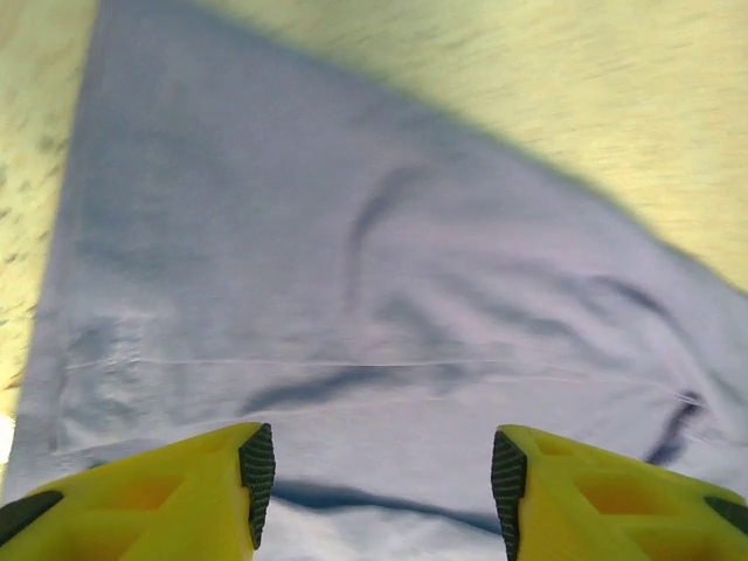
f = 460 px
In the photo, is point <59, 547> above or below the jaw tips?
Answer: below
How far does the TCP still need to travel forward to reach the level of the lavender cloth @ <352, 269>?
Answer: roughly 3.7in
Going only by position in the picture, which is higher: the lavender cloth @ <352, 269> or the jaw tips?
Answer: the lavender cloth @ <352, 269>
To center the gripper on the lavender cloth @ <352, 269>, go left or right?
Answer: left
